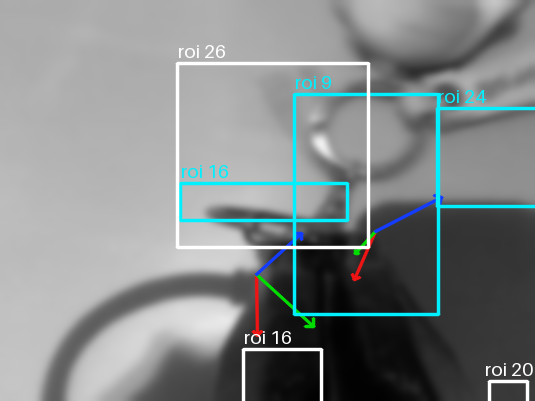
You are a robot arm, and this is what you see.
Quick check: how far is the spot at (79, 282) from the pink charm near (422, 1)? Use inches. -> 4.4 inches.
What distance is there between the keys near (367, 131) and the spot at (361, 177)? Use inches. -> 0.5 inches.
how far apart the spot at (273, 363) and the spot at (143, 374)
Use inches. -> 2.2 inches.
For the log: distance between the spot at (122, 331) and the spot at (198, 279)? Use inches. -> 0.9 inches.
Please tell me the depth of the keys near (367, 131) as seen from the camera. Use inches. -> 4.7 inches.
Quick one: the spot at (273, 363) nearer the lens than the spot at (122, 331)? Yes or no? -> Yes.
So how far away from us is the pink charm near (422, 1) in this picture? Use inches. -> 4.6 inches.
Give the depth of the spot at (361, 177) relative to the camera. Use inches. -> 4.6 inches.
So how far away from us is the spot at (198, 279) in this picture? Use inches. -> 4.3 inches.
